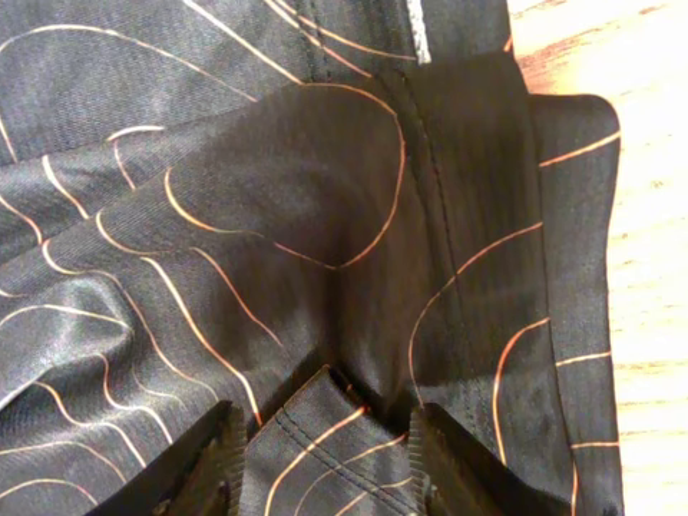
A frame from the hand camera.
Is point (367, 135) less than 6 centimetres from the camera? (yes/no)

No.

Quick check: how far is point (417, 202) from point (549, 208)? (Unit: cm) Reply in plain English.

Best guess: 2.6 centimetres.

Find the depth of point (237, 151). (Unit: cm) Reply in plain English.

I'd estimate 9.4 centimetres.

